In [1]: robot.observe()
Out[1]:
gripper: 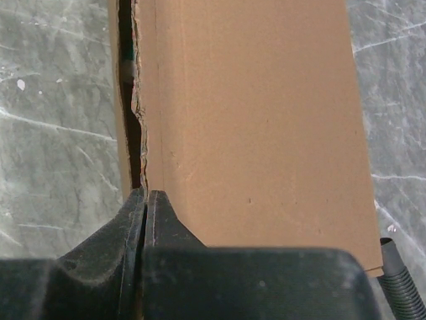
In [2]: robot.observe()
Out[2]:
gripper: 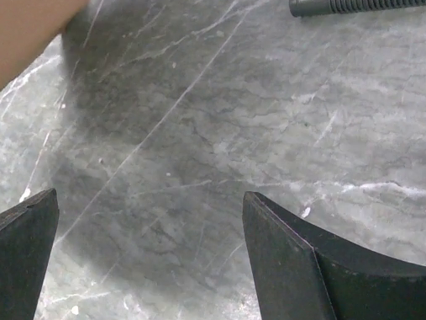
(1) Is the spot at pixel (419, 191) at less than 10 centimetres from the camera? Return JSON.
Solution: {"value": false}
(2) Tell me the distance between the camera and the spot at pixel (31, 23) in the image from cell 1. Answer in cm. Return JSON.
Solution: {"value_cm": 27.0}
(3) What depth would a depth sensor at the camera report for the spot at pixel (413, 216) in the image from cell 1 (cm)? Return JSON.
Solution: {"value_cm": 39.0}
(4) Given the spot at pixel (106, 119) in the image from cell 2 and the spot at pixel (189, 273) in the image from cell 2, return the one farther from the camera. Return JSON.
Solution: {"value": "spot at pixel (106, 119) in the image from cell 2"}
